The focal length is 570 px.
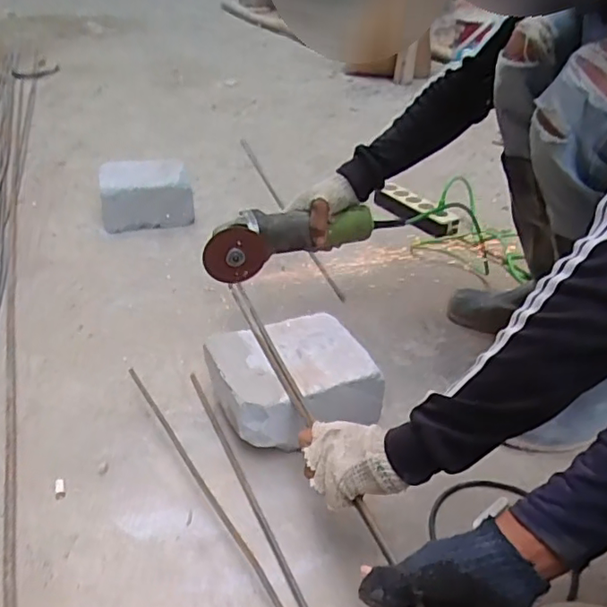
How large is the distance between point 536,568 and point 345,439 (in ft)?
0.70

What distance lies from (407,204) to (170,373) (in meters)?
0.77

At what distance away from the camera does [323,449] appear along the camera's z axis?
570 millimetres

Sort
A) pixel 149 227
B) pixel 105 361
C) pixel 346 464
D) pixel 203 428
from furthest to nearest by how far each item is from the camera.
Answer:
pixel 149 227 > pixel 105 361 > pixel 203 428 > pixel 346 464

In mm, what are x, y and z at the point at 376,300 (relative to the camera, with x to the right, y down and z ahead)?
(127, 0, 1002)

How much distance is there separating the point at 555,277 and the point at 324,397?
33.0 centimetres

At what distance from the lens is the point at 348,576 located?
58.5cm

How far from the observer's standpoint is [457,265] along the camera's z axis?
1.10 metres

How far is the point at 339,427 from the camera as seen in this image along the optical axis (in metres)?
0.59

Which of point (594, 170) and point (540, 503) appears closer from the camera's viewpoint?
point (540, 503)

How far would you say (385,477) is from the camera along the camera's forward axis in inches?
20.79

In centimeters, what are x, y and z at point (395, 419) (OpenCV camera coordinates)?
(13.7, 17.5, 83.2)

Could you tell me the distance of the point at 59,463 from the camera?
0.70m

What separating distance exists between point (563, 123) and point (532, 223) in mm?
335

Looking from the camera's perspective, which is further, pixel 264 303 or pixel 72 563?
pixel 264 303

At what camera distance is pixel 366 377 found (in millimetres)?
737

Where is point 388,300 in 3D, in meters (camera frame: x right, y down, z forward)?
(0.147, 0.000, 0.991)

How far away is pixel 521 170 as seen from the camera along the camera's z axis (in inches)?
33.52

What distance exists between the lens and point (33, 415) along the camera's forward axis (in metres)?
0.78

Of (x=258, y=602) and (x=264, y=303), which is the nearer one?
(x=258, y=602)

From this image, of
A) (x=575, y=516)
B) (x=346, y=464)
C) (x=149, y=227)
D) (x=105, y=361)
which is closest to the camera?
(x=575, y=516)

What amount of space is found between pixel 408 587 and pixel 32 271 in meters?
0.99

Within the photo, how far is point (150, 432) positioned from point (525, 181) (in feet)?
2.11
